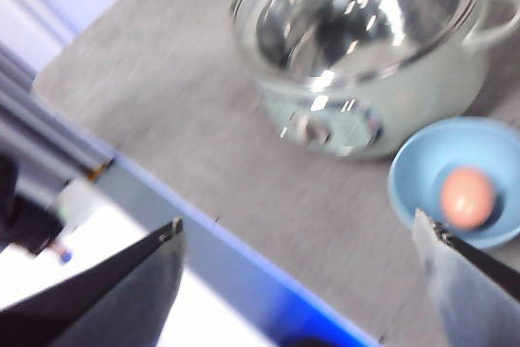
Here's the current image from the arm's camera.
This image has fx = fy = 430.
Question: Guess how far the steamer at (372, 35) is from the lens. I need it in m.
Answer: Roughly 0.501 m.

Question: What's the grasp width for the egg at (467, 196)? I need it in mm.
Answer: About 45 mm.

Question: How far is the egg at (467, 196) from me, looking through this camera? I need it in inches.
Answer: About 14.2 in from the camera.

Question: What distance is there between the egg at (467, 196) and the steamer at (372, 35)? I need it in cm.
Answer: That's roughly 22.9 cm.

